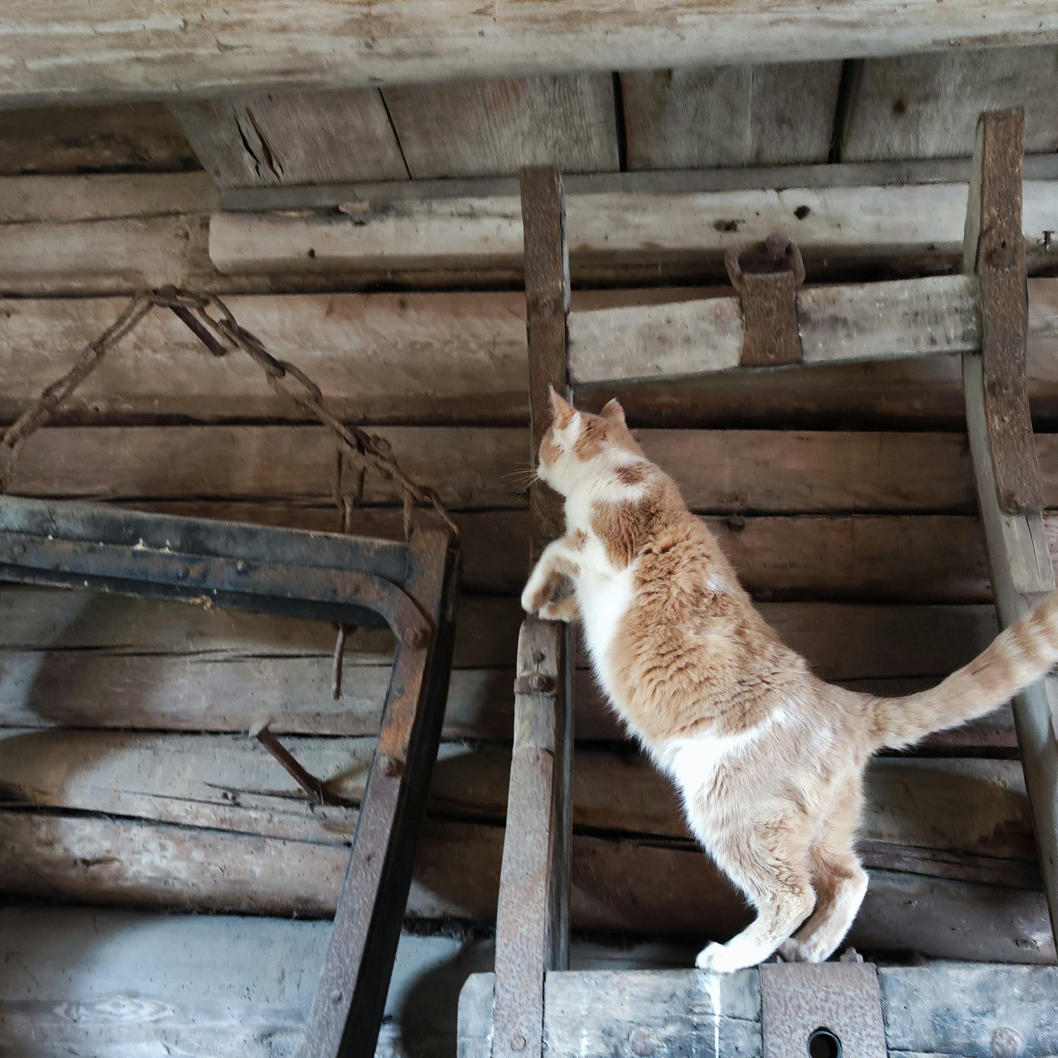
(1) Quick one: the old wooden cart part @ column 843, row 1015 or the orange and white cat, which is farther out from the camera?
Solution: My answer is the orange and white cat.
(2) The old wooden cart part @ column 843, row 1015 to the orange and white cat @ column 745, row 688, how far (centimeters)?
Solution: My estimate is 27.2 centimetres.
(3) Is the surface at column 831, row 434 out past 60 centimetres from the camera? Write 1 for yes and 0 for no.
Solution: 1
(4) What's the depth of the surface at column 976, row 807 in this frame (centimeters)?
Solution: The camera is 105.9 centimetres from the surface at column 976, row 807.
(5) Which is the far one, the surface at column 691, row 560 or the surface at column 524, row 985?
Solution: The surface at column 691, row 560 lies farther out.
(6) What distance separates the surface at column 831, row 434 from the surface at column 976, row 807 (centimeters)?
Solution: roughly 45.7 centimetres
